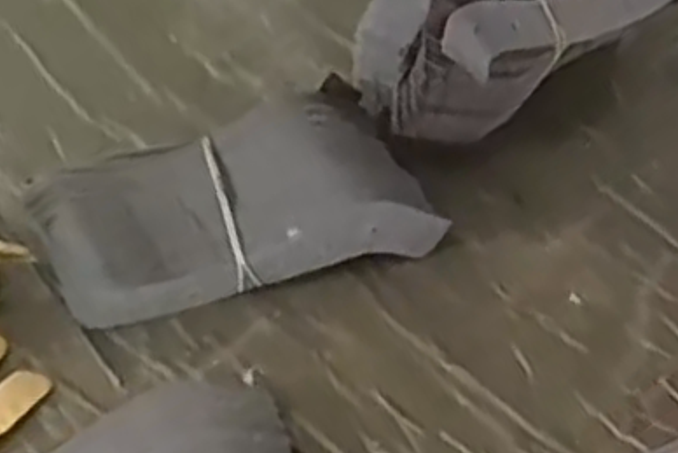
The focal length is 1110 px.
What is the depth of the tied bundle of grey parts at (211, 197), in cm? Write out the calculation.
Opposite edges: (49, 261), (414, 176)
Physical size ~ 17.6 cm
Apparent size = sqrt((414 - 49)**2 + (261 - 176)**2) = 375 px
Depth = focal length * physical size / apparent size = 1110 * 17.6 / 375 = 52.1 cm
